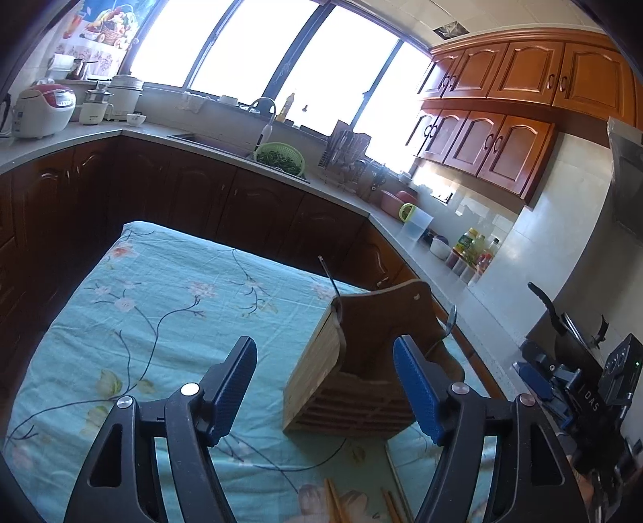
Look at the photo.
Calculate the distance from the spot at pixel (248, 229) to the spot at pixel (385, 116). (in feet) As the crow flies, the spot at pixel (248, 229) to the spot at pixel (385, 116) is 4.7 ft.
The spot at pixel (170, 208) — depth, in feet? By my estimate, the spot at pixel (170, 208) is 3.5 ft from the camera.
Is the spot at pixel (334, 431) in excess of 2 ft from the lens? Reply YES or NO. NO
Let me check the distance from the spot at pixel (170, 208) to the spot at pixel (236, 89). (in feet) The spot at pixel (236, 89) lies at a distance from the spot at pixel (170, 208) of about 3.5 ft.
